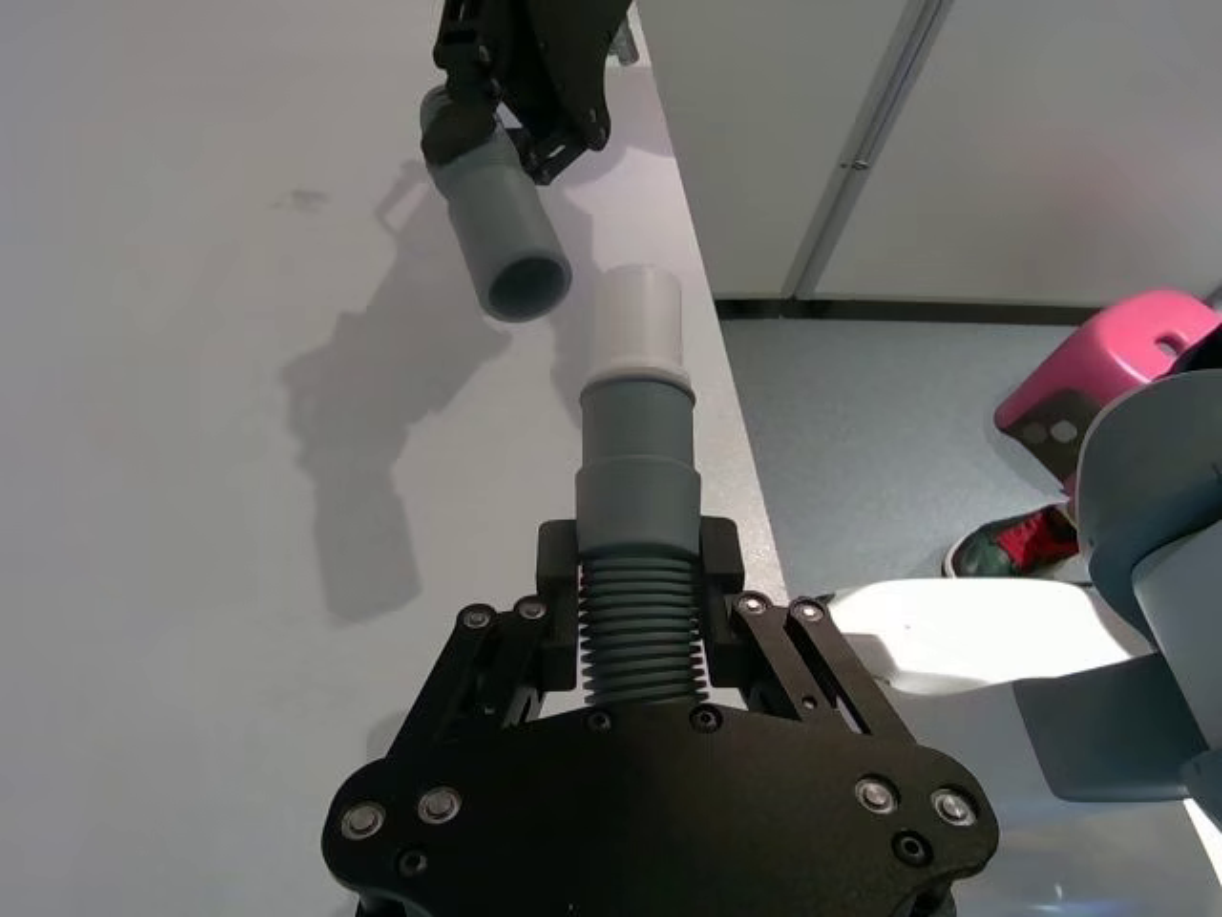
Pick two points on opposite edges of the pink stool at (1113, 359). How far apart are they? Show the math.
Actual size ~ 40.1 cm
Opposite edges: (1032, 451), (1175, 290)
Size in the image = sqrt((1175 - 1032)**2 + (451 - 290)**2) = 215 px
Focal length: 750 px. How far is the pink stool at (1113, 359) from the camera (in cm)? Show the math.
Distance from the camera = focal length * actual size / size in the image = 750 * 40.1 / 215 = 139.9 cm
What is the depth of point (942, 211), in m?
1.40
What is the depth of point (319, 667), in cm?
24.1
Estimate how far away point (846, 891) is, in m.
0.10
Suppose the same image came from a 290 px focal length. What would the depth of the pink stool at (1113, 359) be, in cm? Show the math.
Distance from the camera = focal length * actual size / size in the image = 290 * 40.1 / 215 = 54.1 cm
